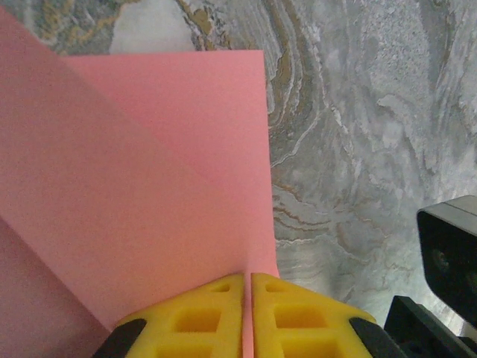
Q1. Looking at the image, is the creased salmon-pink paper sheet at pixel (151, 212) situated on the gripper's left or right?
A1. Left, no doubt.

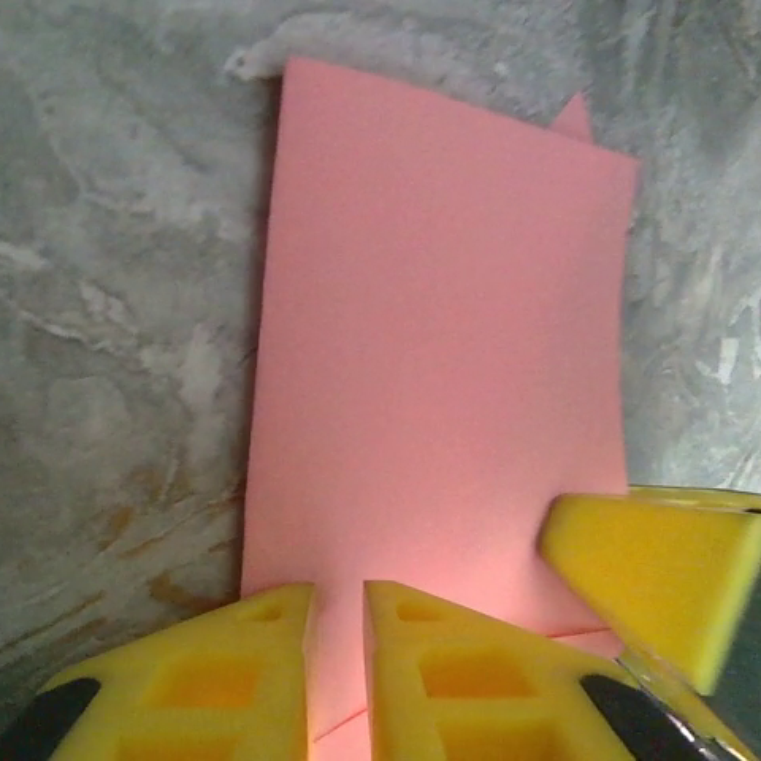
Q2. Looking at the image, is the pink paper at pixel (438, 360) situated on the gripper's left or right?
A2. Right, no doubt.

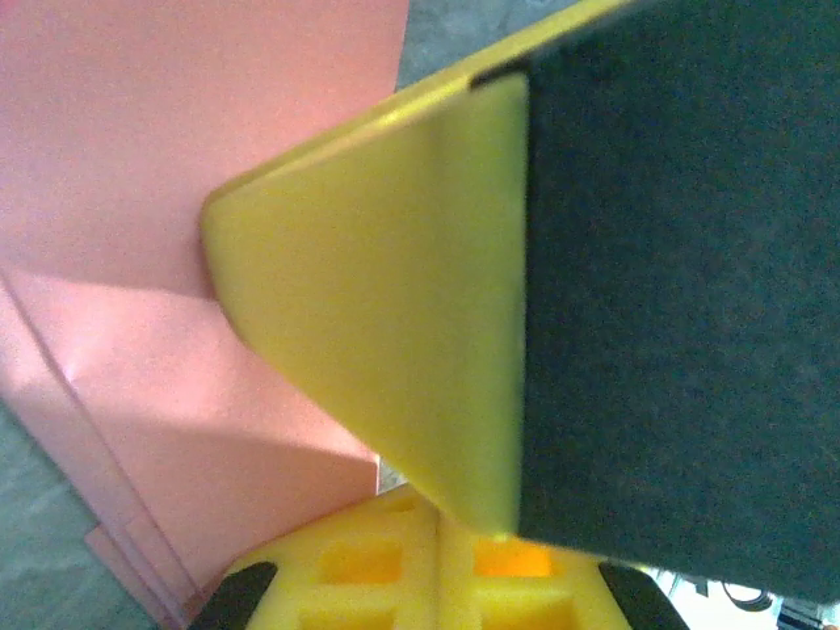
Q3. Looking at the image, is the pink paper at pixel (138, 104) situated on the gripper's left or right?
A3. Left, no doubt.

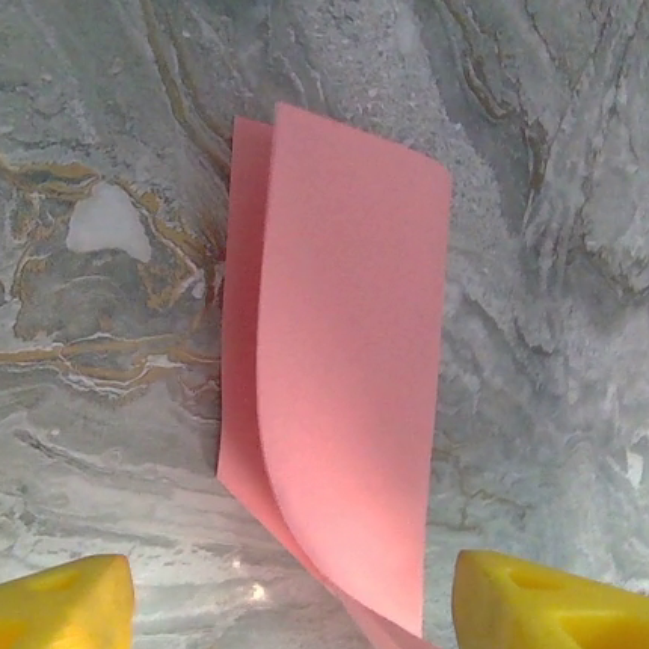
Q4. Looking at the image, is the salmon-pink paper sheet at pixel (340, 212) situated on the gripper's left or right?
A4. Right, no doubt.

